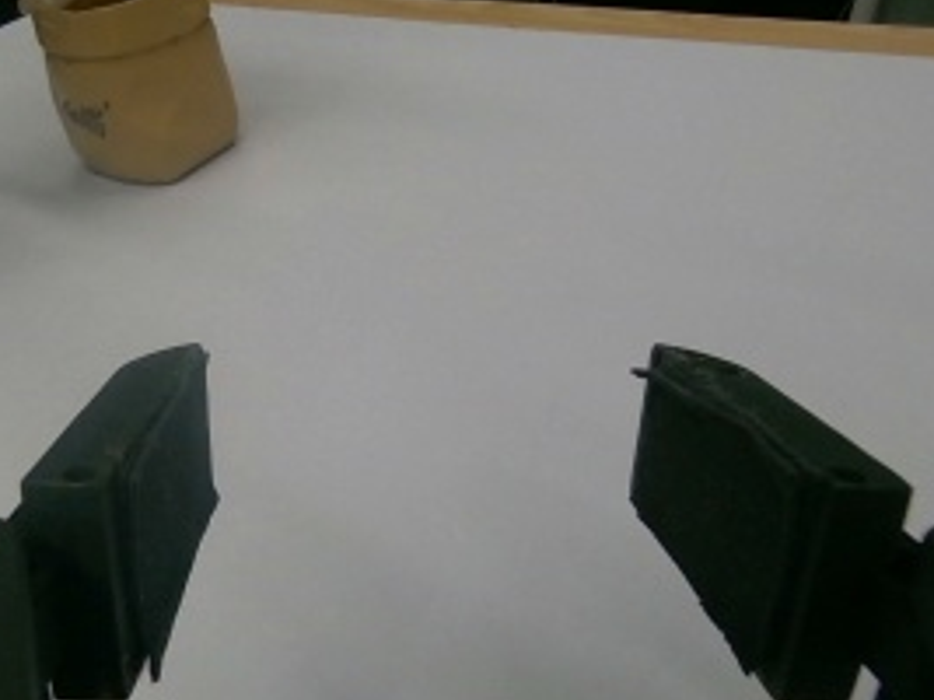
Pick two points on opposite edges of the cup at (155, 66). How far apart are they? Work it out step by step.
Physical span ~ 7.7 cm
Edges: (53, 99), (219, 46)
Span in the image = sqrt((219 - 53)**2 + (99 - 46)**2) = 174 px
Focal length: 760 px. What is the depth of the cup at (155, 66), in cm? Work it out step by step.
Depth = focal length * physical span / span in the image = 760 * 7.7 / 174 = 33.6 cm
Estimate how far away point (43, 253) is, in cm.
31.2
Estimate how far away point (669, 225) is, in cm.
26.0
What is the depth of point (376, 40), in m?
0.44
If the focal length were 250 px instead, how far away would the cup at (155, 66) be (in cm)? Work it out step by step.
Depth = focal length * physical span / span in the image = 250 * 7.7 / 174 = 11.1 cm
